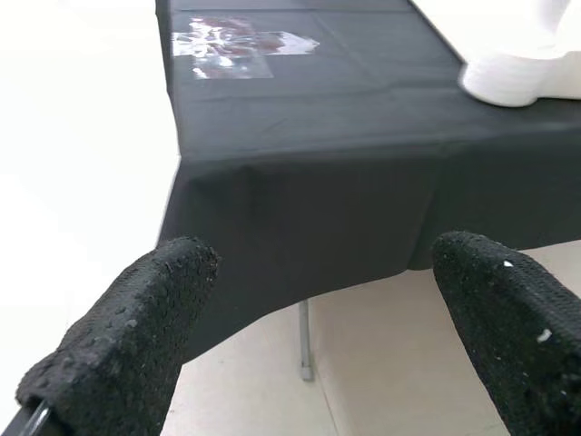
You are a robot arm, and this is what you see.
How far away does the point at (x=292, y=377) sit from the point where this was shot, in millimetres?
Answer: 807 mm.
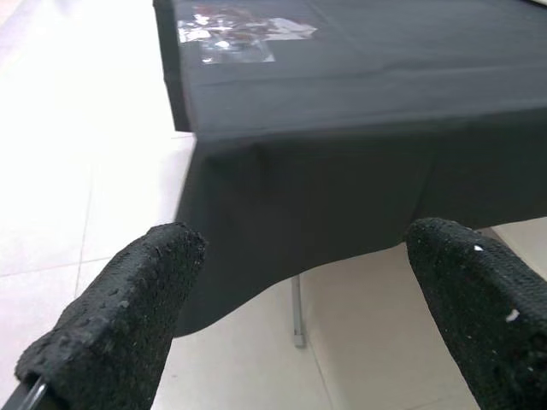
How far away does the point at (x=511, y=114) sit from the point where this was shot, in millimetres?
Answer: 281 mm.
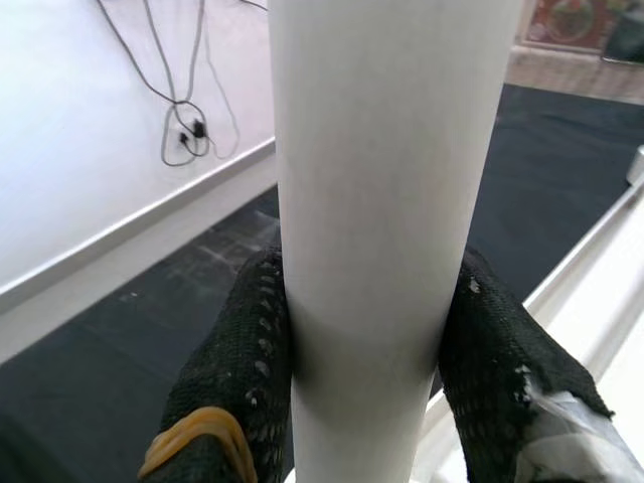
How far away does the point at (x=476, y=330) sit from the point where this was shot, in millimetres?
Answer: 69 mm.
